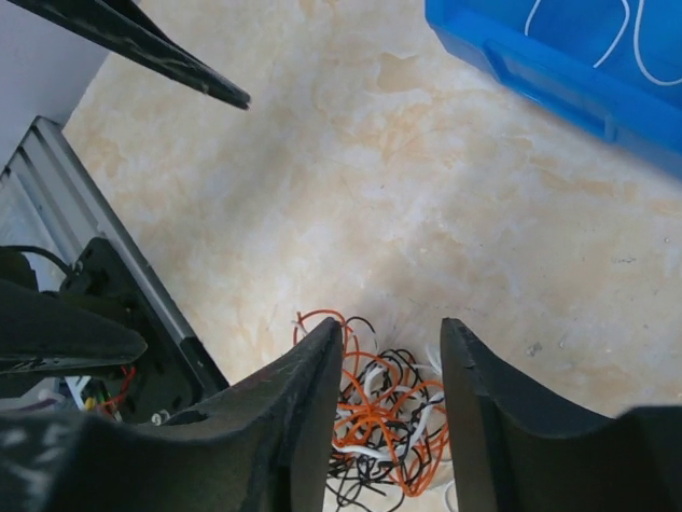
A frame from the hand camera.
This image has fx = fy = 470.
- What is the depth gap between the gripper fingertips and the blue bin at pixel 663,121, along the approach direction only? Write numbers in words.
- eighty-one millimetres
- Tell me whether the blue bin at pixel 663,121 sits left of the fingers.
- no
